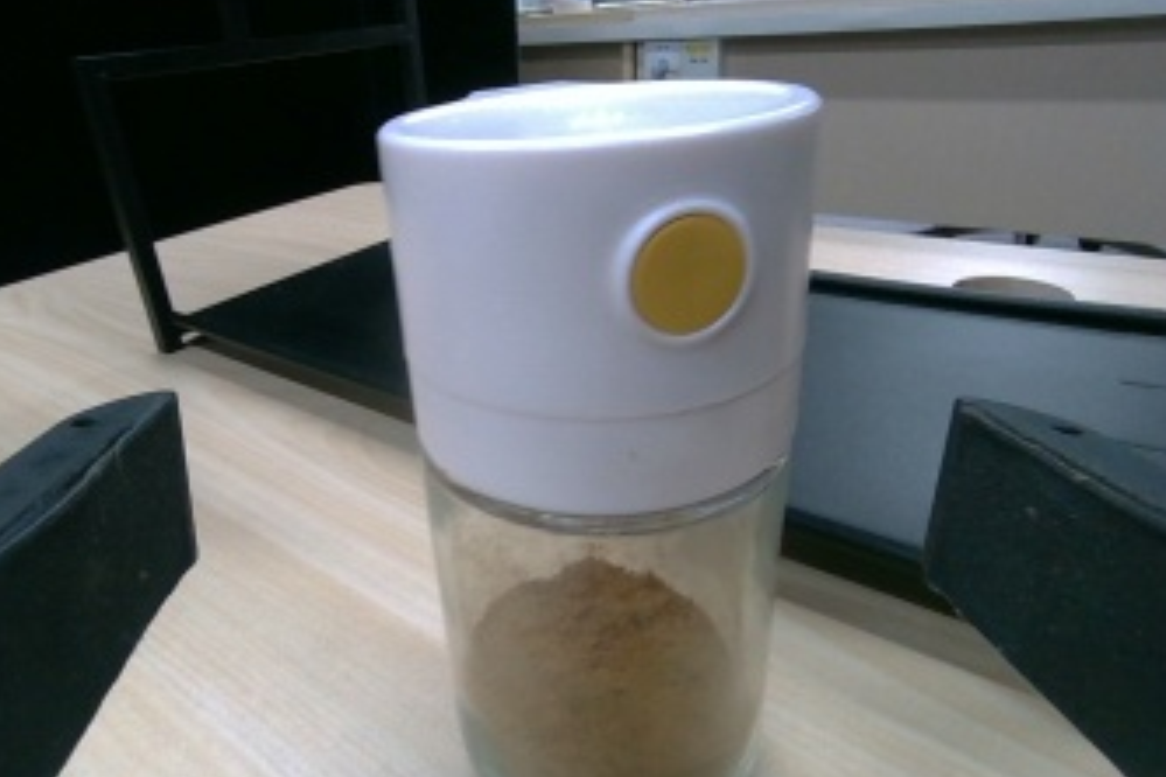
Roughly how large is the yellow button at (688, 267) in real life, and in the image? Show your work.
True span ≈ 1.4 cm
Edge pixels: (688, 215), (688, 334)
Span in the image = 334 - 215 = 119 px
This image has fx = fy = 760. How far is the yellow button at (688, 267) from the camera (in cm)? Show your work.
Distance from the camera = focal length · true span / span in the image = 760 · 1.4 / 119 = 8.9 cm
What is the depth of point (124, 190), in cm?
35.1
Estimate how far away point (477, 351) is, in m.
0.099
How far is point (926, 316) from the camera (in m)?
0.329
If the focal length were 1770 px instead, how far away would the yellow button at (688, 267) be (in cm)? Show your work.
Distance from the camera = focal length · true span / span in the image = 1770 · 1.4 / 119 = 20.8 cm
